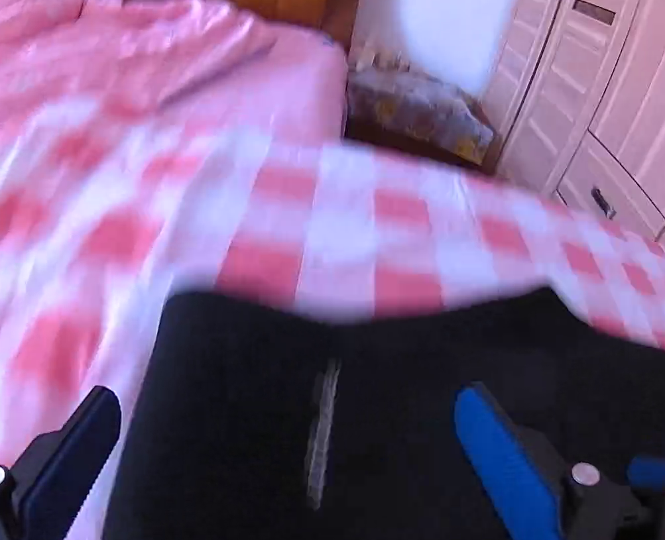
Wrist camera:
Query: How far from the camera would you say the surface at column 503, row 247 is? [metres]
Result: approx. 0.385 m
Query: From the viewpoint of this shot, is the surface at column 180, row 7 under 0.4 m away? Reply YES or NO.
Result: NO
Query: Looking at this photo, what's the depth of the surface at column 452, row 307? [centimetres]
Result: approx. 27.8 cm
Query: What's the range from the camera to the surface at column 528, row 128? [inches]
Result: approx. 48.3 in
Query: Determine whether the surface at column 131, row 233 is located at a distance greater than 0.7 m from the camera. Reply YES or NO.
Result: NO
